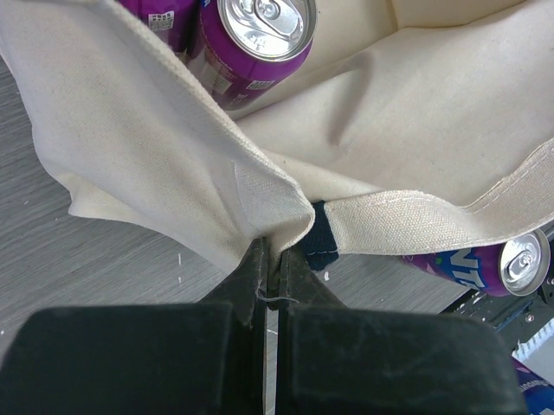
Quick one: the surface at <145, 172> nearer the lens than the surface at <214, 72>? yes
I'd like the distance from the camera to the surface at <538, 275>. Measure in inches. 10.2 inches
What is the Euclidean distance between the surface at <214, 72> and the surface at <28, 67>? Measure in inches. 3.5 inches
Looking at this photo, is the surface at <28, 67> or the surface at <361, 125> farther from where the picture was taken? the surface at <361, 125>
